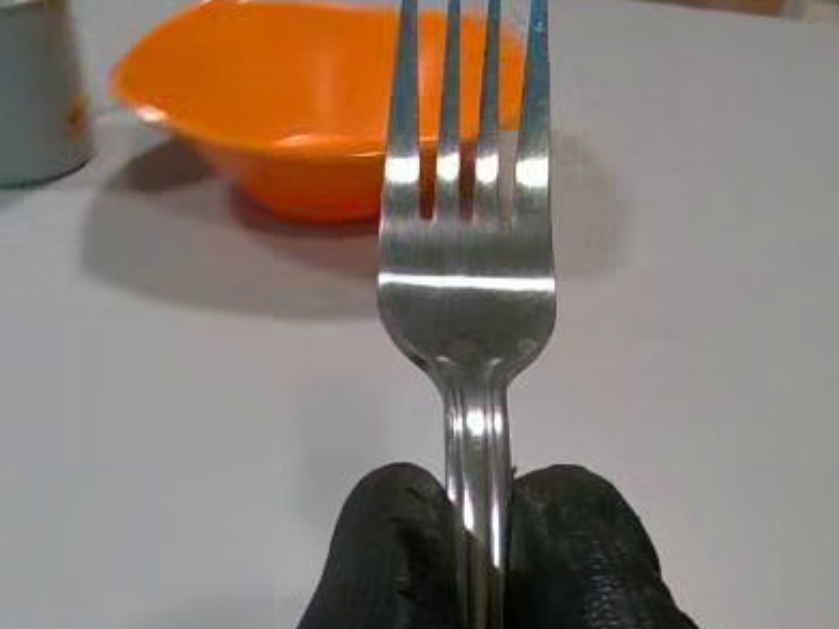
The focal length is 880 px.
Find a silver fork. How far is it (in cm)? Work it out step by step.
Location: (465, 279)
Endpoints: (392, 338), (548, 338)
Apparent size = 548 - 392 = 156 px
Real size ≈ 2.1 cm
Depth = focal length · real size / apparent size = 880 · 2.1 / 156 = 11.8 cm
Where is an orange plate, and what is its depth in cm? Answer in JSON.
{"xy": [279, 116], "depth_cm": 41.4}
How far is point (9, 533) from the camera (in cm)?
23.2
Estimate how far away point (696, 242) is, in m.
0.372
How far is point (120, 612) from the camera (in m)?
0.215
